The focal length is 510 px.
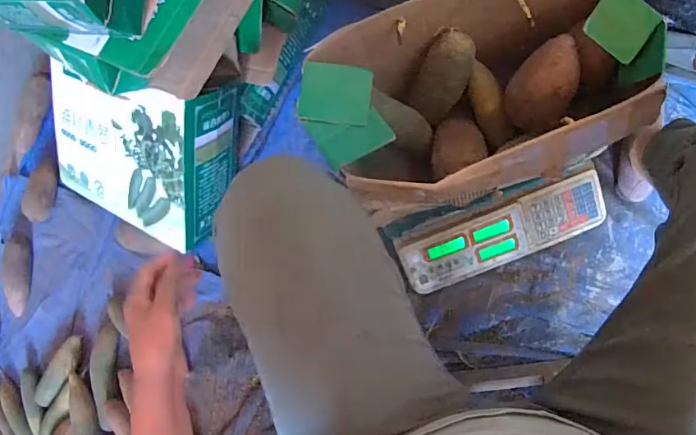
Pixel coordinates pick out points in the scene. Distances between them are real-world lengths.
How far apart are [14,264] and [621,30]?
3.694 ft

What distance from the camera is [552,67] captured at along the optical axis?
0.502 meters

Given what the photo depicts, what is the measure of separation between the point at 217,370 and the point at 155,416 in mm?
448

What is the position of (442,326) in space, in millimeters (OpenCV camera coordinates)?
(148, 172, 779)

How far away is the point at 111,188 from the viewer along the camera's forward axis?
2.533 feet

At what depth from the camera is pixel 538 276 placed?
0.735m

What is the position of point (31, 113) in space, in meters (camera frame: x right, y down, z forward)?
(-0.719, -0.239, 0.971)

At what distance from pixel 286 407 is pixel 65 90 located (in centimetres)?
65.0

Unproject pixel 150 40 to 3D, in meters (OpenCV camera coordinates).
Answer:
(-0.235, -0.210, 0.543)

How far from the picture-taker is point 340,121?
1.609 ft

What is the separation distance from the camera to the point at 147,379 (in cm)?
39.7

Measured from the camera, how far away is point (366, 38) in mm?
533

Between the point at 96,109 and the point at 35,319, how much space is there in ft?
1.644

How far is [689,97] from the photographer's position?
0.703 metres

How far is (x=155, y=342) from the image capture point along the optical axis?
1.337 ft

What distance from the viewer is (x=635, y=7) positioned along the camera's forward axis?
43.0 cm
